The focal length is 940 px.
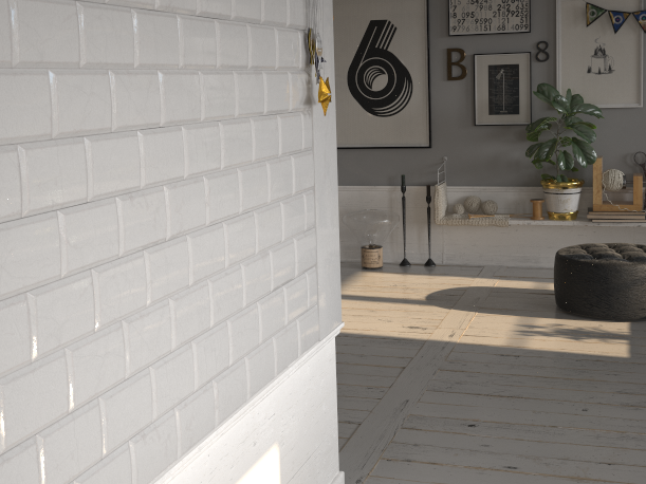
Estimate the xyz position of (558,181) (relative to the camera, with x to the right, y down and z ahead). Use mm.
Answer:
(1639, -424, 6498)

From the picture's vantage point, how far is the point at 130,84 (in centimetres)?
180

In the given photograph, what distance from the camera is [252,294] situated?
241 cm

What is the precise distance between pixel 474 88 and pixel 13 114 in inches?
224

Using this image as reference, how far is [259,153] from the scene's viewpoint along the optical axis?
2.43 m

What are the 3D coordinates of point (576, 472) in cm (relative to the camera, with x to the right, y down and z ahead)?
(89, 81, 337)

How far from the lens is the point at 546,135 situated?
677 cm

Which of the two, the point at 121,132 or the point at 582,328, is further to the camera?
the point at 582,328

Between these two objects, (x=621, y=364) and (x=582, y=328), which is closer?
(x=621, y=364)

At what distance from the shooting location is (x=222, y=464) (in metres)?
2.33

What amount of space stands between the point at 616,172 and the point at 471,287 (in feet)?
4.25

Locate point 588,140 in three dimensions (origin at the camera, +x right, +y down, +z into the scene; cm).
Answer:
(178, -69, 626)

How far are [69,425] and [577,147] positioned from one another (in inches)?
210

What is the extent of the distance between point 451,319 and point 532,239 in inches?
66.8

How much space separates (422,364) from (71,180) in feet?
10.7

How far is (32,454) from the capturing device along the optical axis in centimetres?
155

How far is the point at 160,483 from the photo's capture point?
197 cm

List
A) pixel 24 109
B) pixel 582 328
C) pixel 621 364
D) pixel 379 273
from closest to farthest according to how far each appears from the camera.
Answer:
pixel 24 109 < pixel 621 364 < pixel 582 328 < pixel 379 273

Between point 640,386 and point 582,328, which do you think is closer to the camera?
point 640,386

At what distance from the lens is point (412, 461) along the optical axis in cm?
351

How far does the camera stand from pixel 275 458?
2.67 metres

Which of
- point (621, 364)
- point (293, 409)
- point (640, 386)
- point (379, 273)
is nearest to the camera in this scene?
point (293, 409)

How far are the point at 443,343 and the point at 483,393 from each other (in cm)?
80
